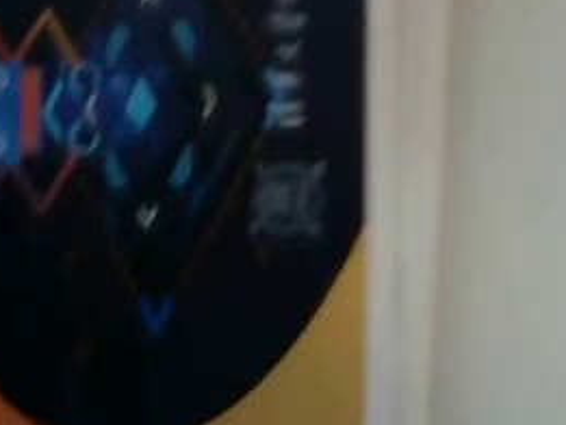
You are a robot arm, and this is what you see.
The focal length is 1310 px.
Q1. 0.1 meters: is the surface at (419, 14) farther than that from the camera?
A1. yes

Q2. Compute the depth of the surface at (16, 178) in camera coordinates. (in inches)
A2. roughly 10.0 inches

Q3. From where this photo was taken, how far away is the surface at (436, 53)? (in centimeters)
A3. roughly 26.0 centimeters

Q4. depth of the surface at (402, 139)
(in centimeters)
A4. roughly 25.0 centimeters

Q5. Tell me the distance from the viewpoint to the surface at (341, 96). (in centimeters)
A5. roughly 23.5 centimeters

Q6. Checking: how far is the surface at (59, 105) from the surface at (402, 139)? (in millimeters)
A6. roughly 65 millimeters

